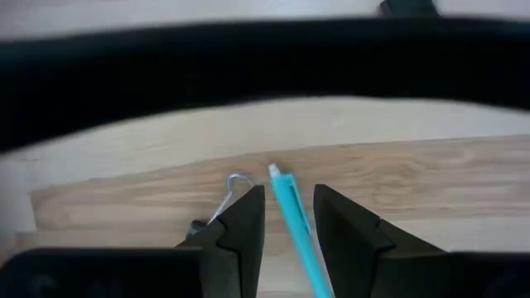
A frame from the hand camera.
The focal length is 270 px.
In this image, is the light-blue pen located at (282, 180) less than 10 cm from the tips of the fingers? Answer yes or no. yes
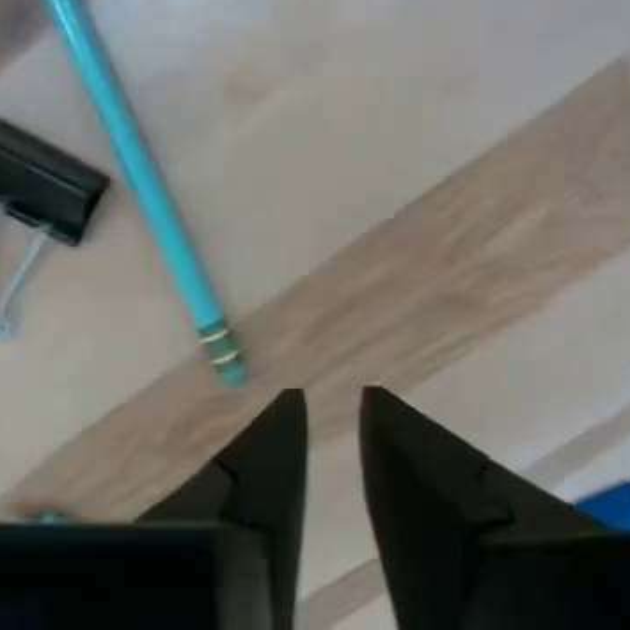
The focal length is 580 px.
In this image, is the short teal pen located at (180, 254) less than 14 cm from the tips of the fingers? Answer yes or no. yes
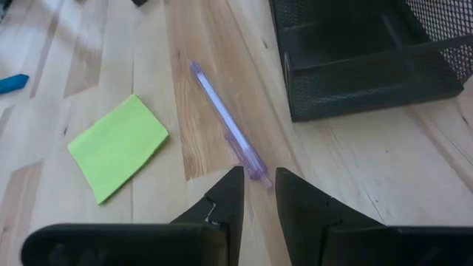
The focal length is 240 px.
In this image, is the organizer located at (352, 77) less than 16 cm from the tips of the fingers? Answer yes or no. yes
